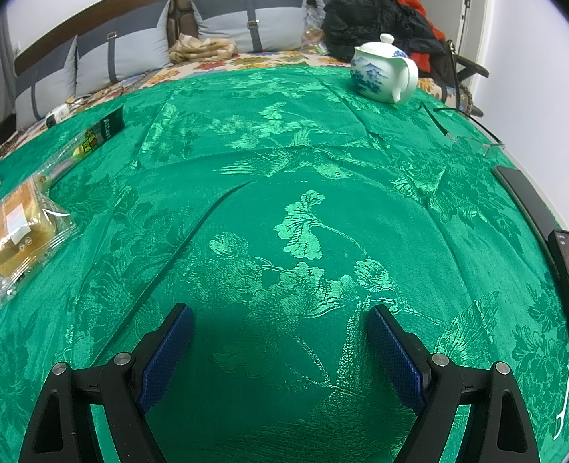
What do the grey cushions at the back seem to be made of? Fabric
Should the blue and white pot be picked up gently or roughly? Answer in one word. Gently
Does the spot at (178, 271) lie beyond 32 cm of the camera? Return a boolean. False
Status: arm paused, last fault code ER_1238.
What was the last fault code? ER_1238
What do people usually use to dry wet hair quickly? A hair dryer
Length of the straight line joining the teapot near (384, 73) and the spot at (340, 126)? I need it in cm. Just the number. 13.2
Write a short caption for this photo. Table with a green floral cloth
